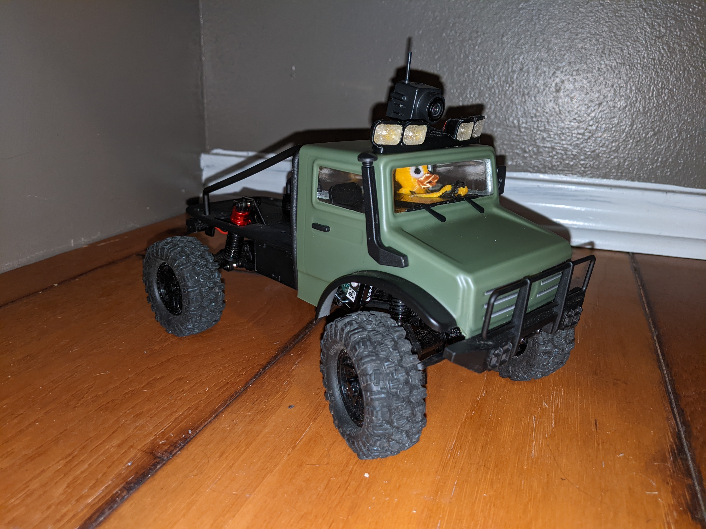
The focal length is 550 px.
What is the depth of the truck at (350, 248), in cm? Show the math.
Opposite edges: (164, 329), (492, 147)
Physical span ~ 21.2 cm
Span in pixels = sqrt((492 - 164)**2 + (329 - 147)**2) = 375 px
Depth = focal length * physical span / span in pixels = 550 * 21.2 / 375 = 31.1 cm
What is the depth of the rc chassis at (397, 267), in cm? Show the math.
Opposite edges: (165, 330), (495, 152)
Physical span ~ 21.1 cm
Span in pixels = sqrt((495 - 165)**2 + (330 - 152)**2) = 375 px
Depth = focal length * physical span / span in pixels = 550 * 21.1 / 375 = 30.9 cm
